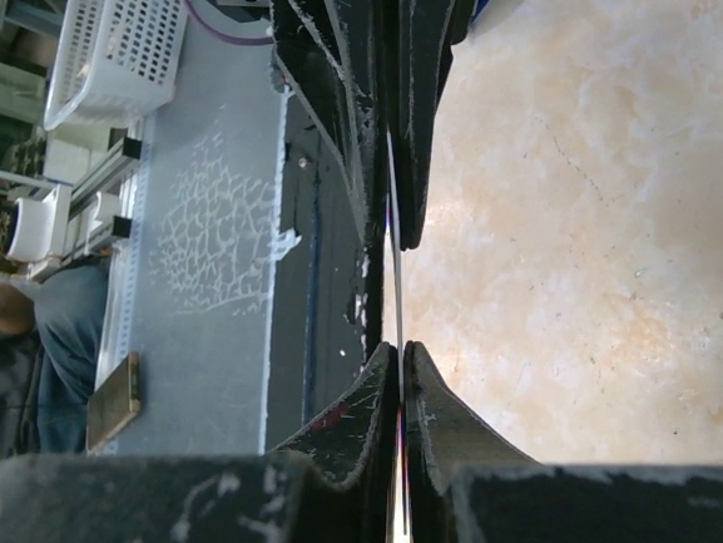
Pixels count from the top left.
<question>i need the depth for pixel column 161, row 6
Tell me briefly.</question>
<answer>I'd estimate 74.0 cm.</answer>
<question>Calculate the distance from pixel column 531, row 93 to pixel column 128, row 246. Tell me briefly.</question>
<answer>approx 65.1 cm</answer>
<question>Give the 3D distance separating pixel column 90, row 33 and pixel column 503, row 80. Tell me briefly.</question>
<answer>About 75.3 cm apart.</answer>
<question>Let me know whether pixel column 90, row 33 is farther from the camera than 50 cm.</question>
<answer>yep</answer>
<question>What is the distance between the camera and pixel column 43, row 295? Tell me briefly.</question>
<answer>I'd say 90.9 cm.</answer>
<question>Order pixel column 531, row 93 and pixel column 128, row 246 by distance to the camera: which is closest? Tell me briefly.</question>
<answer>Going with pixel column 531, row 93.</answer>
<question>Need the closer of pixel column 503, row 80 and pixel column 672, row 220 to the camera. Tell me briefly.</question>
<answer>Pixel column 672, row 220 is closer to the camera.</answer>
